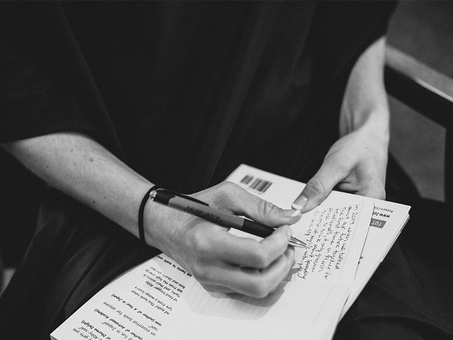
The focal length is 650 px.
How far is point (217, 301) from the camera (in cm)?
52.1
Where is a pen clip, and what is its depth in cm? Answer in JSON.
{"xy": [180, 196], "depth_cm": 51.1}
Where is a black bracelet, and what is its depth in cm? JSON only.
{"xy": [142, 213], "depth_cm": 57.5}
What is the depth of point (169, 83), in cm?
66.2
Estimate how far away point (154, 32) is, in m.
0.630
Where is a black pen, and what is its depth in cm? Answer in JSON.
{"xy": [214, 214], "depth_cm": 50.7}
